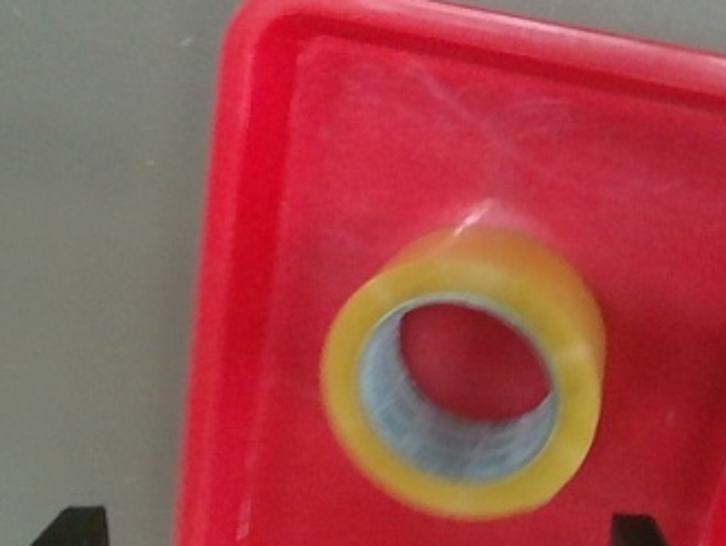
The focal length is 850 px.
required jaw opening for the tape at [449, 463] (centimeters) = 11.2
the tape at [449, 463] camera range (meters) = 0.359
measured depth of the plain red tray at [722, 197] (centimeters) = 33.8
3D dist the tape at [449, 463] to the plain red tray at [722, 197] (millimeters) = 157
